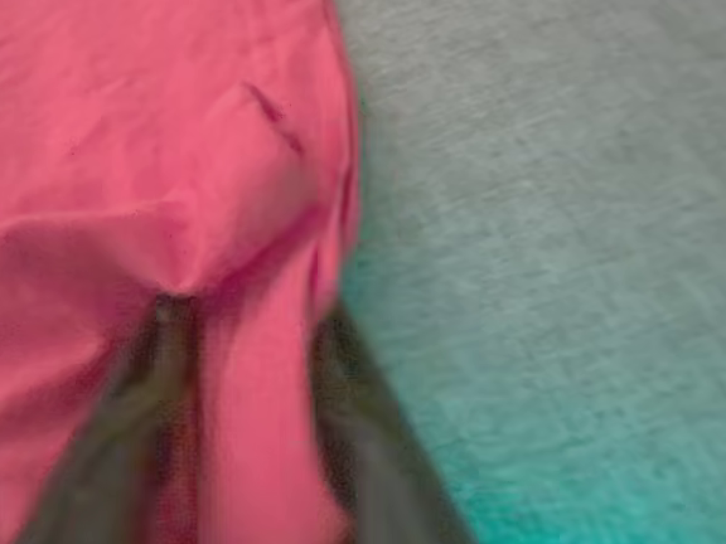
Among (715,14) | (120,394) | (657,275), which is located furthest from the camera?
(715,14)

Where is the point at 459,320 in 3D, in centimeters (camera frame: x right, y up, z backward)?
(1.4, -0.7, -9.8)

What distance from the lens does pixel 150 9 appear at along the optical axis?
0.13 m

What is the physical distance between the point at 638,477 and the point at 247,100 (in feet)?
0.26

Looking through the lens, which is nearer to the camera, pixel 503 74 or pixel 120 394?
pixel 120 394

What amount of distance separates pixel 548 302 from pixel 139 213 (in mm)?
65

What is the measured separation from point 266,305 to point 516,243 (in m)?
0.04

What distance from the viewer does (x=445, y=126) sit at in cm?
11.4

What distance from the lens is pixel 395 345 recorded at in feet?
0.32

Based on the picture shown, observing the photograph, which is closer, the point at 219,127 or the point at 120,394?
the point at 120,394

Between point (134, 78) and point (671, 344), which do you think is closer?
point (671, 344)

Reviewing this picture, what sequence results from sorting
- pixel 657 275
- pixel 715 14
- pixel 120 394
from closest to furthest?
pixel 120 394 → pixel 657 275 → pixel 715 14

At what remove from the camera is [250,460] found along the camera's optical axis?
8.2 centimetres

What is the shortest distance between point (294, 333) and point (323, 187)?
0.03 metres

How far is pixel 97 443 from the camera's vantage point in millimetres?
70

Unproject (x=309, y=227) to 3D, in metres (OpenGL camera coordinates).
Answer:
(-0.009, 0.007, -0.099)

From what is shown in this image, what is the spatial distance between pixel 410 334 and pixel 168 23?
0.275 ft

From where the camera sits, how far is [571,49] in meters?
0.12

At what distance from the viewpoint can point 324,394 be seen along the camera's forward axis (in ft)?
0.27

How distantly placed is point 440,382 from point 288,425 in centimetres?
2.4

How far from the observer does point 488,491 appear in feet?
0.29

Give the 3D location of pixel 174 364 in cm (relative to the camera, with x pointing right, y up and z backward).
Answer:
(-2.6, -1.3, -8.5)

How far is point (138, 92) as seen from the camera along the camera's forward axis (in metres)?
0.12
